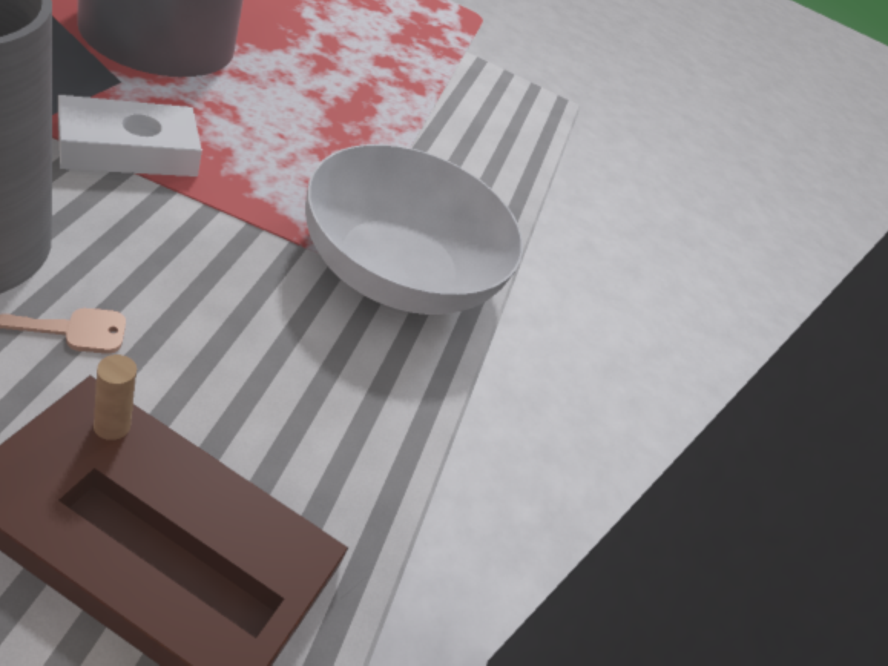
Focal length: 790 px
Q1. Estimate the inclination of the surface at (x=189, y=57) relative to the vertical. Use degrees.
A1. 0 degrees

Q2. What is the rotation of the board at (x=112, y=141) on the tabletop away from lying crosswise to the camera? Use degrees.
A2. 20 degrees

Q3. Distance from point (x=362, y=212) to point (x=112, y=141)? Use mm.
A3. 126 millimetres

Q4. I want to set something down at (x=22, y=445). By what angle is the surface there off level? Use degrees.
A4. 0 degrees

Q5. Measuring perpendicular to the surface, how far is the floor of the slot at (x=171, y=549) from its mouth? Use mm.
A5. 12 millimetres

